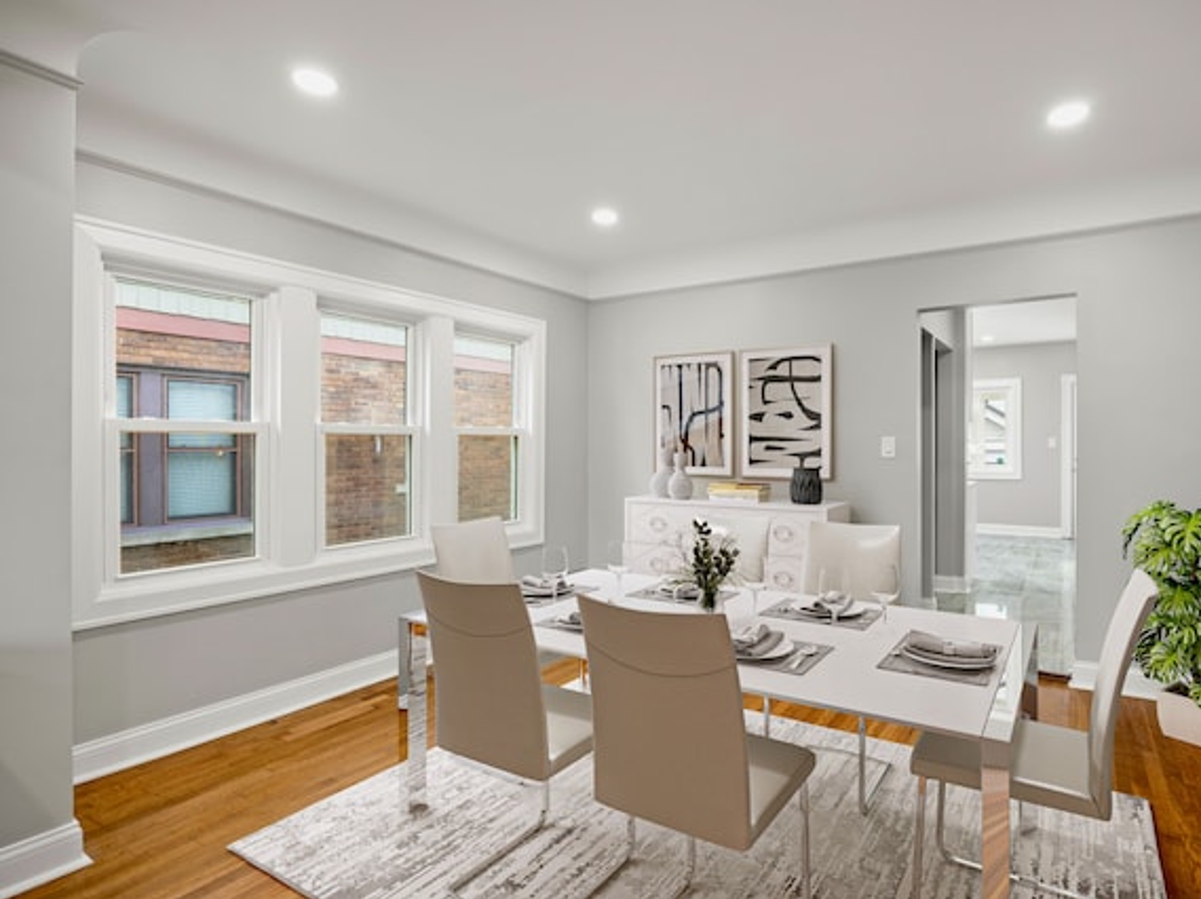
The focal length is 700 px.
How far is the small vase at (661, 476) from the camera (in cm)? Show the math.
Opposite edges: (666, 447), (657, 498)
Real size ≈ 35.2 cm
Size in the image = √((666 − 657)² + (498 − 447)²) = 52 px
Depth = focal length × real size / size in the image = 700 × 35.2 / 52 = 473.8 cm
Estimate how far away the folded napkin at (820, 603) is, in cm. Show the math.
Opposite edges: (795, 601), (852, 606)
Real size ≈ 20.2 cm
Size in the image = √((852 − 795)² + (606 − 601)²) = 57 px
Depth = focal length × real size / size in the image = 700 × 20.2 / 57 = 248.1 cm
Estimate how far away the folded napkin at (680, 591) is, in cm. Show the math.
Opposite edges: (657, 590), (698, 592)
Real size ≈ 15.3 cm
Size in the image = √((698 − 657)² + (592 − 590)²) = 41 px
Depth = focal length × real size / size in the image = 700 × 15.3 / 41 = 261.2 cm
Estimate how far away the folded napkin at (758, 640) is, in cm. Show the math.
Opposite edges: (733, 647), (783, 633)
Real size ≈ 15.0 cm
Size in the image = √((783 − 733)² + (647 − 633)²) = 52 px
Depth = focal length × real size / size in the image = 700 × 15.0 / 52 = 201.9 cm
